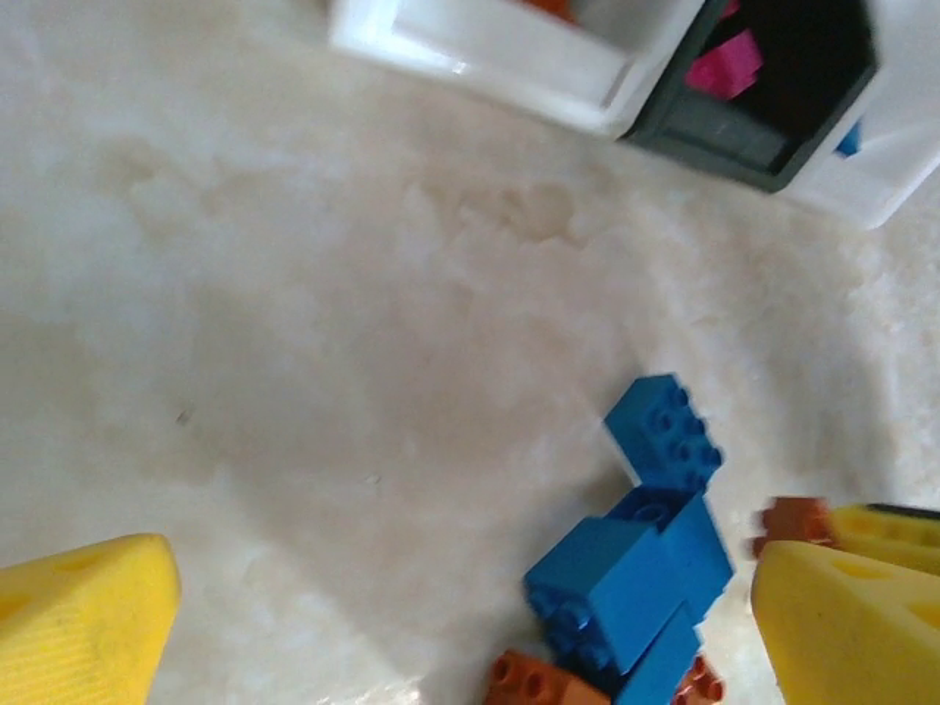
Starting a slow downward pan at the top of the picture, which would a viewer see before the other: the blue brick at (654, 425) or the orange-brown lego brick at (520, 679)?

the blue brick

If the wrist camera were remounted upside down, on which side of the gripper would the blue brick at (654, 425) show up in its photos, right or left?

left

